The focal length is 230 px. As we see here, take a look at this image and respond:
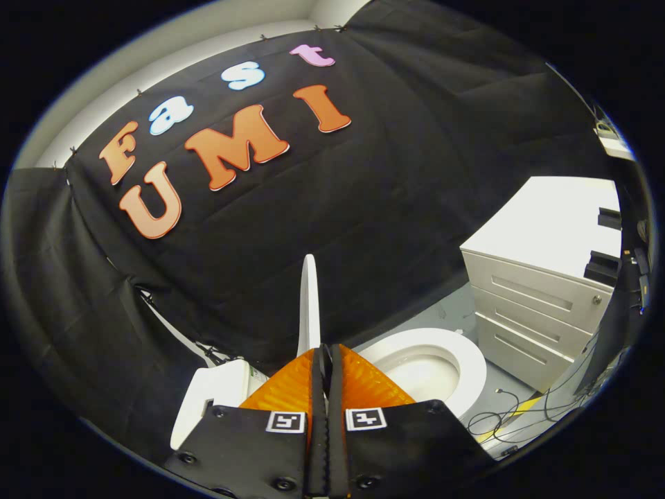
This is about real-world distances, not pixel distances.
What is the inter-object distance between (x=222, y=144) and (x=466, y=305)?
1529mm

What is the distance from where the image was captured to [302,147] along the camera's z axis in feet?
2.953

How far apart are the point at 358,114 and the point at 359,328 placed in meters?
1.310

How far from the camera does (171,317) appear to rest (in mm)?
991

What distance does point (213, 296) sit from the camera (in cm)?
102.7

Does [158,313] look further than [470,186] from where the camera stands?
No

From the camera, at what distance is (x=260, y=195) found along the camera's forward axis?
0.915m

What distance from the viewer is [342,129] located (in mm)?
915

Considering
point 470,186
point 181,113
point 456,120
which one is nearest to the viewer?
point 181,113

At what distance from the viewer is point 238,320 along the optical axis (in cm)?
109.6

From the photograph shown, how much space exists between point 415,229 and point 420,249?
13.3 centimetres

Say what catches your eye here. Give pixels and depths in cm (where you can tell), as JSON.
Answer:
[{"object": "white toilet lid", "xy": [309, 304]}, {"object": "white drawer cabinet", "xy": [541, 299]}, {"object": "white tank", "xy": [215, 391], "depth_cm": 38.2}]

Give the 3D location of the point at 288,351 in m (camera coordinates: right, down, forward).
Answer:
(-0.263, 0.703, 1.220)

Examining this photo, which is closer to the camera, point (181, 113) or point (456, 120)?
point (181, 113)

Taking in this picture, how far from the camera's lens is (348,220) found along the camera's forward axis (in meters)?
1.027

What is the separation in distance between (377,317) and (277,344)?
0.613 m

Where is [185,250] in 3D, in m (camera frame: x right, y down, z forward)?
(-0.689, -0.002, 0.913)

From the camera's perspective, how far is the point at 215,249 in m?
0.939
